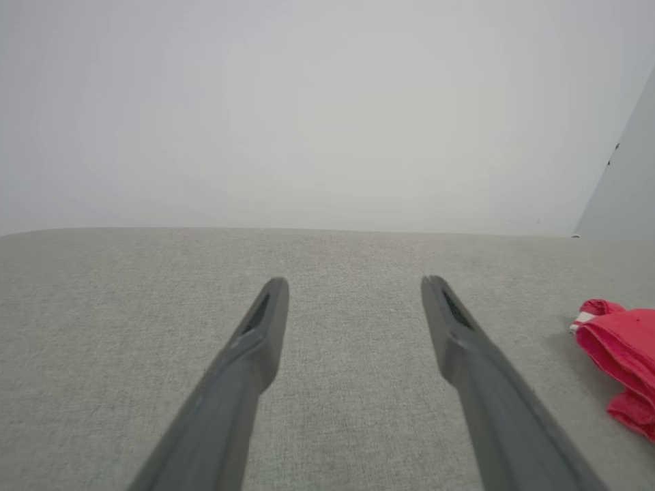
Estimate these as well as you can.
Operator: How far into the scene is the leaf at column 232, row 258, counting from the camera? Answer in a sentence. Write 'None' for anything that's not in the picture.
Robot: None
Operator: Locate a pale wall and estimate the distance from the camera (cm). Write 'None' for anything that's not in the picture.
Robot: column 304, row 110, 52.7 centimetres
